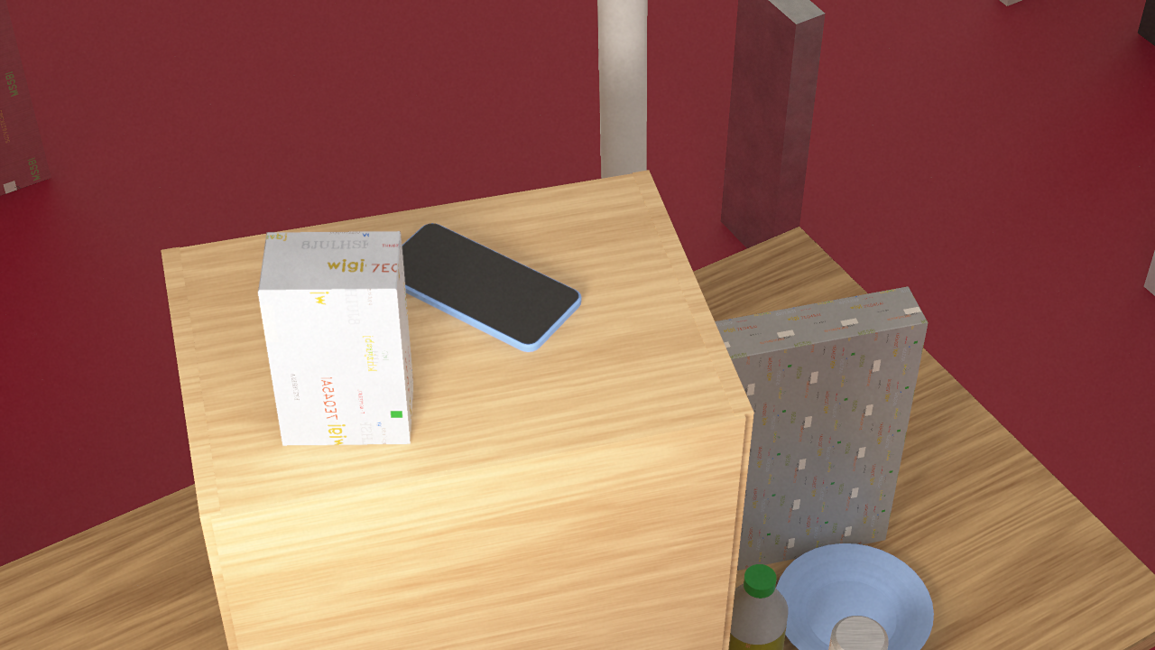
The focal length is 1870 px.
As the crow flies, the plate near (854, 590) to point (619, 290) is 0.6 m.
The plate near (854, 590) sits 1.9 m from the camera.
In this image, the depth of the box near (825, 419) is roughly 1.8 m.
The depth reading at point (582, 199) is 1.6 m.
